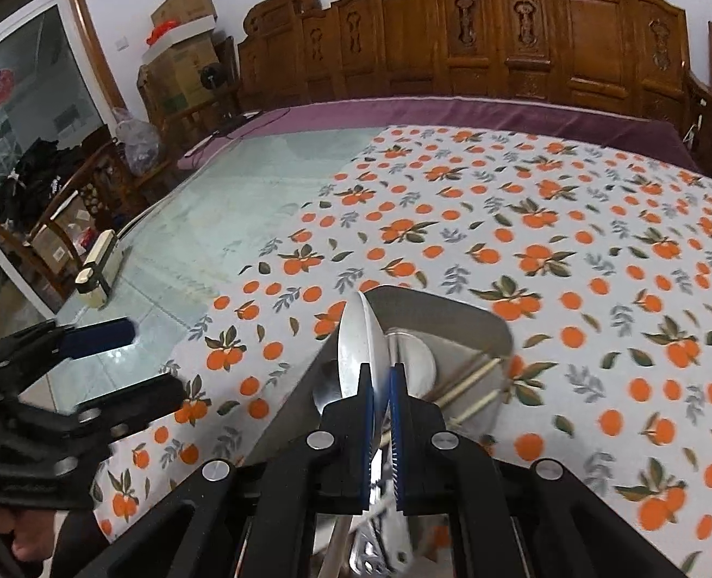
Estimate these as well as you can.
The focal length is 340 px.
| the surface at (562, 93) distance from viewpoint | 0.822 metres. |
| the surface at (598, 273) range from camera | 0.267 metres. |
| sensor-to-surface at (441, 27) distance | 0.933 metres. |
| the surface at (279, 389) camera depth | 0.283 metres. |
